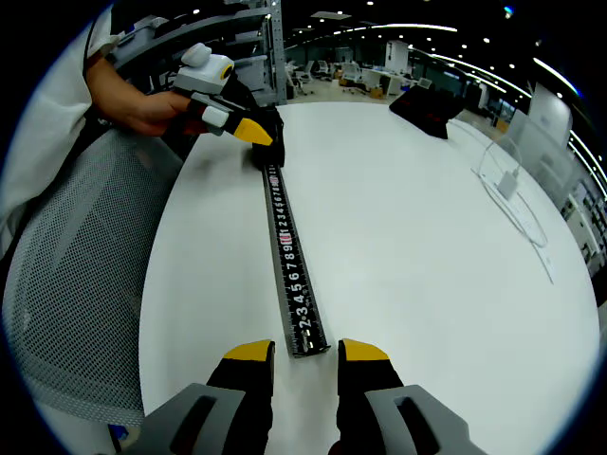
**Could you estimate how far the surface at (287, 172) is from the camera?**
About 26.8 centimeters

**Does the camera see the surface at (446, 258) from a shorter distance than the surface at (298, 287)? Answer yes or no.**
No

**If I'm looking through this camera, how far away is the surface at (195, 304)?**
About 15.5 centimeters

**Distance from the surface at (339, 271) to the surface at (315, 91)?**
About 420.7 centimeters

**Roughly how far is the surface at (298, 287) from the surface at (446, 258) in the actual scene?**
About 16.1 centimeters

